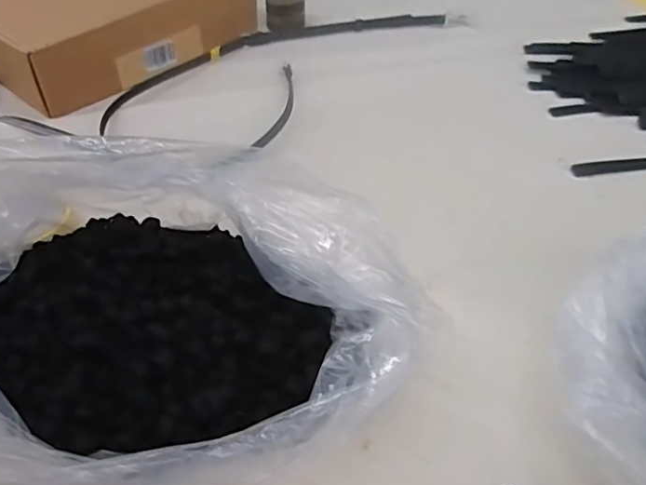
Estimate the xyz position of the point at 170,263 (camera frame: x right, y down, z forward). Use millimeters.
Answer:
(-126, 19, 436)

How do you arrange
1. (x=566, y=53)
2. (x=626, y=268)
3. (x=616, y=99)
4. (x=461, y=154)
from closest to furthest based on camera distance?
(x=626, y=268) < (x=461, y=154) < (x=616, y=99) < (x=566, y=53)

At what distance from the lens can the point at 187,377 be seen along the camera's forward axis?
36.4 cm

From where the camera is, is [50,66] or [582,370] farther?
[50,66]

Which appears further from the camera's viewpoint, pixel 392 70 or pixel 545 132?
pixel 392 70

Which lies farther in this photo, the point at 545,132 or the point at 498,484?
the point at 545,132

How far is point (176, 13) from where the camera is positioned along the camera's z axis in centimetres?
76.9

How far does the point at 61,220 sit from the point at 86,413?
0.747 ft

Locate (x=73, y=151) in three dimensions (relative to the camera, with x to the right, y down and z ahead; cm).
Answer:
(-17.8, -6.3, 37.9)

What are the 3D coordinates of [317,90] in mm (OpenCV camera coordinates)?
(-13, -181, 720)

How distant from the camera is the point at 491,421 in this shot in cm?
37.2

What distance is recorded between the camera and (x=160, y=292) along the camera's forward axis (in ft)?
1.35

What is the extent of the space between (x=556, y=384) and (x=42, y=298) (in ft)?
1.22

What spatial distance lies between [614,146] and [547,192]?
0.11 metres

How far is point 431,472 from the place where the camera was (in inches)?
14.01

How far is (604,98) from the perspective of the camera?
2.341ft

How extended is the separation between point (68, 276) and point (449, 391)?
0.30 m

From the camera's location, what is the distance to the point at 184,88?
29.07 inches

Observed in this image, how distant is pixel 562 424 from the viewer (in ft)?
1.17

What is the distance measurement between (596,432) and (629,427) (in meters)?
0.02

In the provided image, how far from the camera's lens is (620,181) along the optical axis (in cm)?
59.8

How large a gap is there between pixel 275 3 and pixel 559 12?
413 mm

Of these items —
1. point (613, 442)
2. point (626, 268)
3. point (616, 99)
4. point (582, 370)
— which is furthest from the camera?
point (616, 99)
